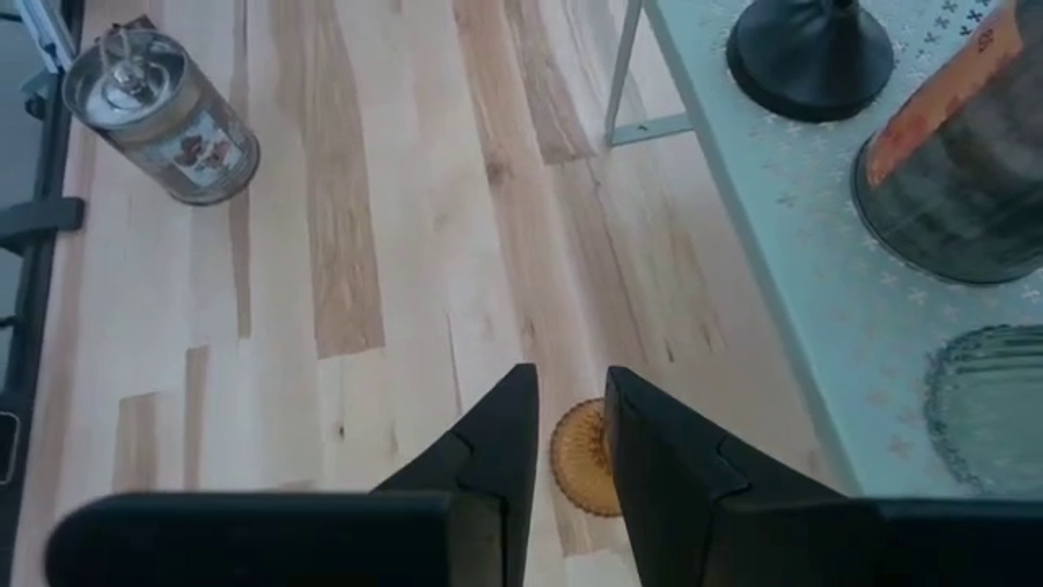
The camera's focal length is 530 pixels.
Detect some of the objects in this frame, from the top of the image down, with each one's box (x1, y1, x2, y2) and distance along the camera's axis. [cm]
- dark metal canister: [852, 0, 1043, 285], 16.8 cm
- black candle holder: [727, 0, 895, 122], 21.3 cm
- light blue metal shelf: [606, 0, 1043, 496], 18.9 cm
- metal tin can: [62, 28, 259, 205], 32.0 cm
- round brown cookie: [551, 398, 621, 517], 31.6 cm

